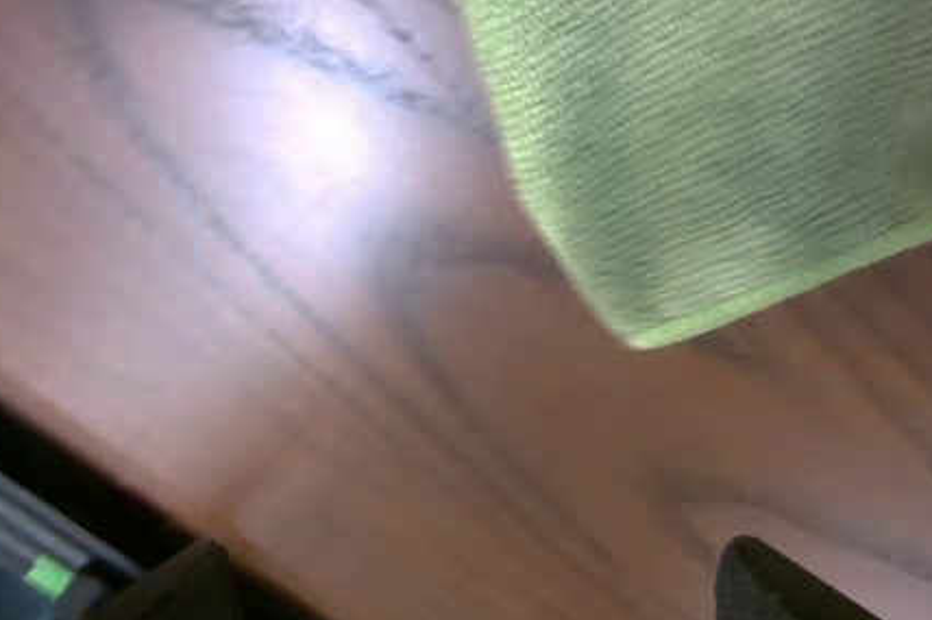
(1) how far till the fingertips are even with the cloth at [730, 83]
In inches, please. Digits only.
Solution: 2.6
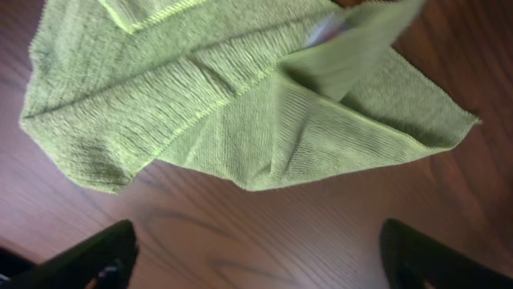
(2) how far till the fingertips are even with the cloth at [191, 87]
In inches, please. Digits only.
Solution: 4.4
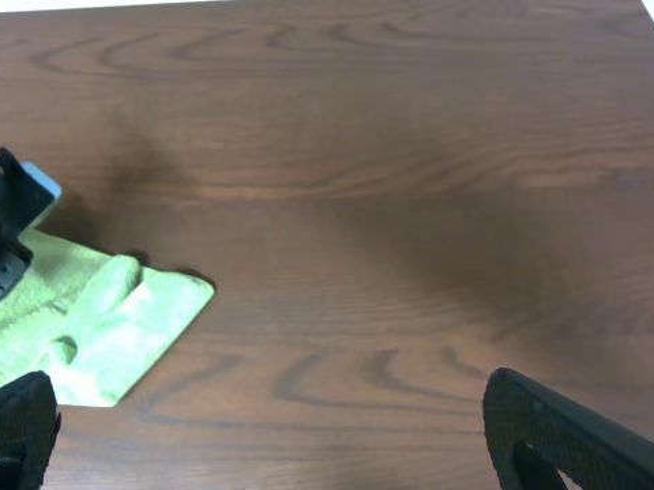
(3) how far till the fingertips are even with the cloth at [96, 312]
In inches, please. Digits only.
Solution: 11.5
